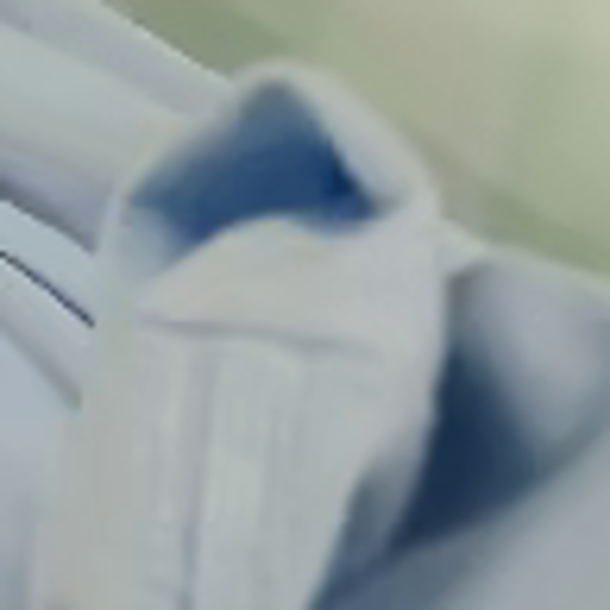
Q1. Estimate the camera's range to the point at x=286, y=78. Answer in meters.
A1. I'd estimate 0.304 m.

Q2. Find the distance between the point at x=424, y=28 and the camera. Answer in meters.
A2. That's 0.305 m.

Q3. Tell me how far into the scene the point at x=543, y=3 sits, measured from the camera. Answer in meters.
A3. Estimated at 0.303 m.

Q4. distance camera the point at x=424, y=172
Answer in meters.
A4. Somewhere near 0.304 m.

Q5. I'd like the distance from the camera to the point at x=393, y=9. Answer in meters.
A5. Looks like 0.305 m.

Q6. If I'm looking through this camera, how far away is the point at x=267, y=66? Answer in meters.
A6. The depth is 0.305 m.

